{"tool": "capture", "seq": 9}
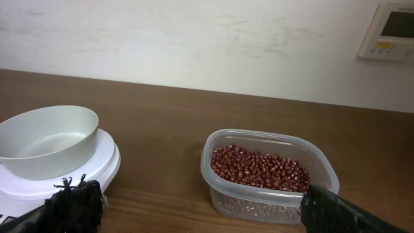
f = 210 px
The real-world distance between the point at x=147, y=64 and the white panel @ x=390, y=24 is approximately 24 inches.
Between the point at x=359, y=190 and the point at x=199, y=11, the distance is 20 inches.
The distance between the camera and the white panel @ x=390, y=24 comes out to 19 inches.
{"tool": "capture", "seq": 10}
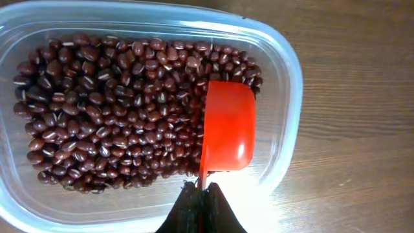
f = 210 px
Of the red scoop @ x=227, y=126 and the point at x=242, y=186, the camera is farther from the point at x=242, y=186.
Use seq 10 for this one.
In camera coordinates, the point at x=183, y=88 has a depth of 5 inches.
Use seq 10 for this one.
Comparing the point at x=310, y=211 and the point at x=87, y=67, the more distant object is the point at x=310, y=211.
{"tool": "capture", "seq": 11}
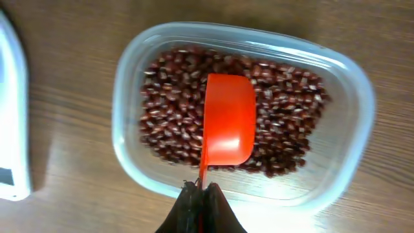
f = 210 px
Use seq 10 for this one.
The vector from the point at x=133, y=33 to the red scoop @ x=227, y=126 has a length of 3 inches.
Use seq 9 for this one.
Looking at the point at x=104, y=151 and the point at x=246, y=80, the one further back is the point at x=246, y=80.
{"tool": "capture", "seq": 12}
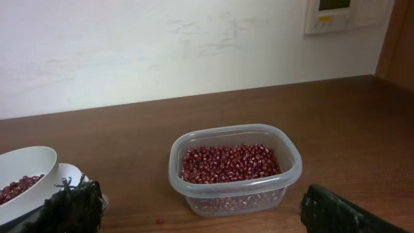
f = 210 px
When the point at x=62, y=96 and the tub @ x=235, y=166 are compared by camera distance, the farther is the point at x=62, y=96.
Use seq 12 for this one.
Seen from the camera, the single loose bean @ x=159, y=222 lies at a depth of 11 inches.
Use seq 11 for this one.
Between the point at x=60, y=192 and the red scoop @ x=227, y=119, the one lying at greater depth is the point at x=60, y=192.
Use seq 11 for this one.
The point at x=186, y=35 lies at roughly 5 inches from the camera.
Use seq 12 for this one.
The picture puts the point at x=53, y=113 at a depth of 24 inches.
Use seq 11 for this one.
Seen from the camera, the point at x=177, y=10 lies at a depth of 7 inches.
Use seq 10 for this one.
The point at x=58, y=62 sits 4 inches from the camera.
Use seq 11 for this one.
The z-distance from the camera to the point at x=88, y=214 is 10 inches.
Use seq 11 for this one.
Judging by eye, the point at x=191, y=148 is 6 inches from the camera.
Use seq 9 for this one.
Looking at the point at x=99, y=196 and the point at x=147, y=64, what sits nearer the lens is the point at x=99, y=196.
